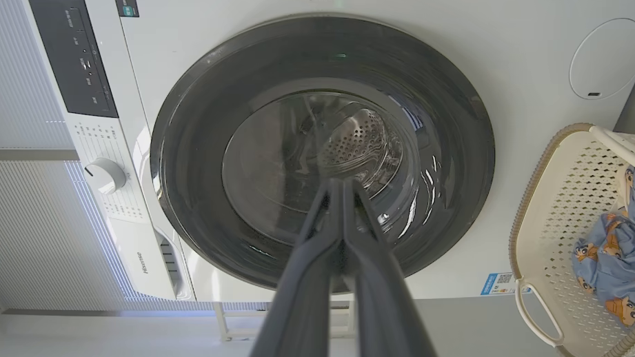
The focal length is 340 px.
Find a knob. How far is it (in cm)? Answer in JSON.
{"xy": [104, 175], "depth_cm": 47.5}
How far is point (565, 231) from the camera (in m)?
0.536
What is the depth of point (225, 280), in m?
0.597
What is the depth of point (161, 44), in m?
0.399
